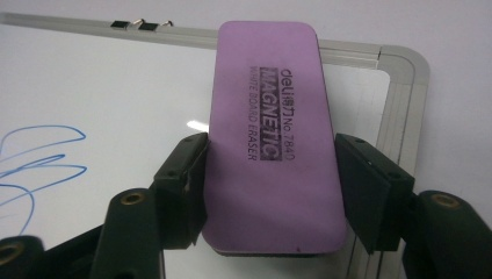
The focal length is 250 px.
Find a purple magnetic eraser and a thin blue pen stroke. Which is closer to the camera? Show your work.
Purple magnetic eraser: at (274, 204), depth ≈ 8.1 cm
Thin blue pen stroke: at (45, 163), depth ≈ 17.2 cm
Comparison: 8.1 < 17.2
Closer: purple magnetic eraser
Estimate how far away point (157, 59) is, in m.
0.191
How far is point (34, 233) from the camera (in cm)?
14.9
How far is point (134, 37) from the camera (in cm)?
20.9
